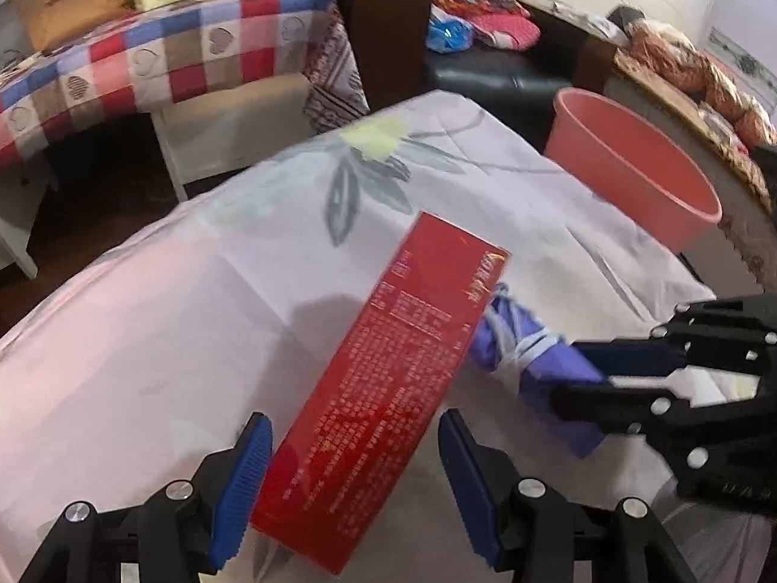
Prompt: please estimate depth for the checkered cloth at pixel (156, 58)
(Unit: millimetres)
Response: Around 491 mm.

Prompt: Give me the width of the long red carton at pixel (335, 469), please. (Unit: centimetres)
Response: Something like 3.9 cm.

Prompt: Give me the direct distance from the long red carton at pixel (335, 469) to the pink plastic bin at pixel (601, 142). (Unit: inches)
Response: It's about 12.8 in.

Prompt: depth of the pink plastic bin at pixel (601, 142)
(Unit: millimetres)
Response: 240 mm or so.

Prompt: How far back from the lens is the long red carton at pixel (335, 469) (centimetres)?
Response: The depth is 11.7 cm.

